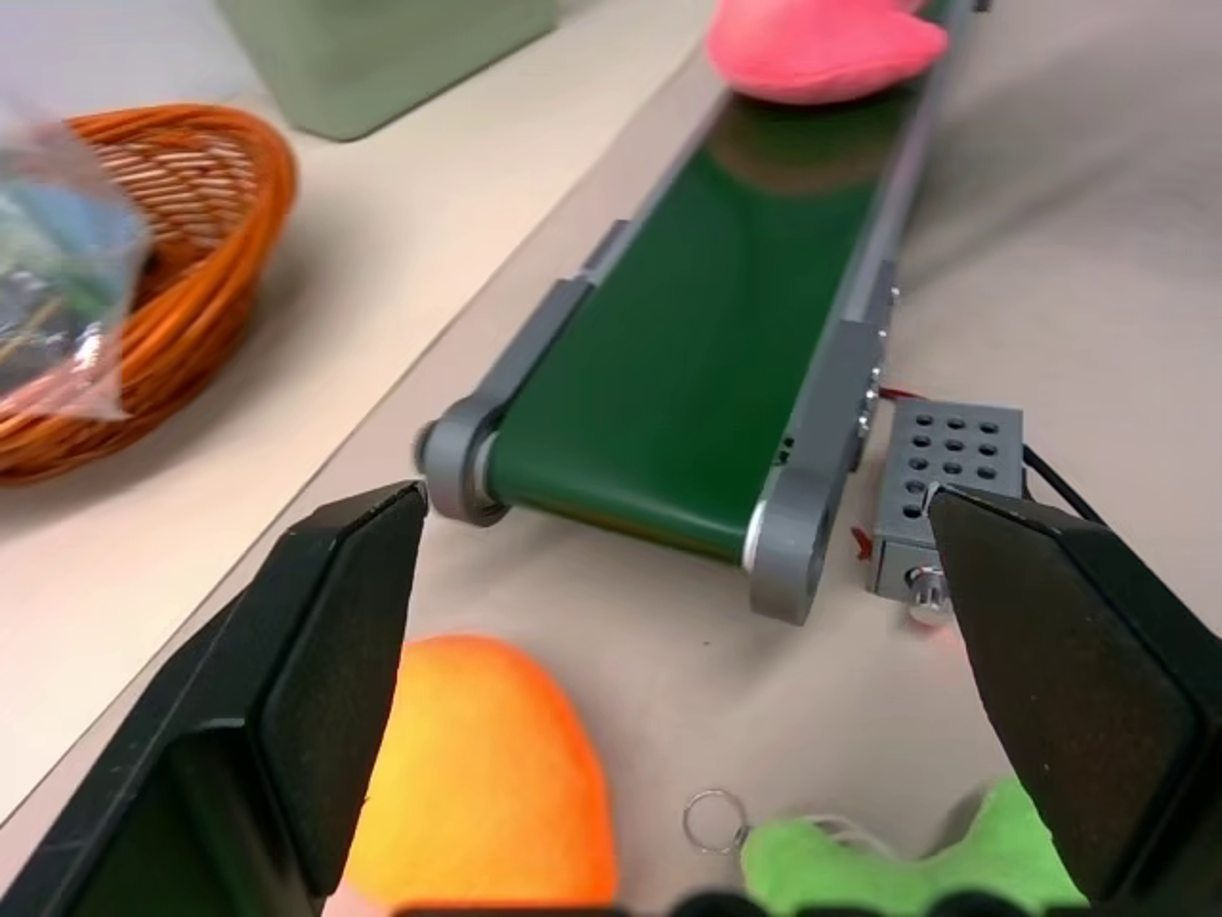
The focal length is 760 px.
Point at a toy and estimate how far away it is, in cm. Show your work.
Pixel: (823, 44)
Endpoints: (705, 52), (944, 52)
Size in the image = 944 − 705 = 239 px
Real size ≈ 9.7 cm
Distance from the camera = focal length × real size / size in the image = 760 × 9.7 / 239 = 30.8 cm
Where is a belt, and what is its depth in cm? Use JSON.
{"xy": [705, 365], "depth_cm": 22.5}
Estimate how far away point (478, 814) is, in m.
0.172
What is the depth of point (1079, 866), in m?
0.071
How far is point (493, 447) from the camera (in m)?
0.217
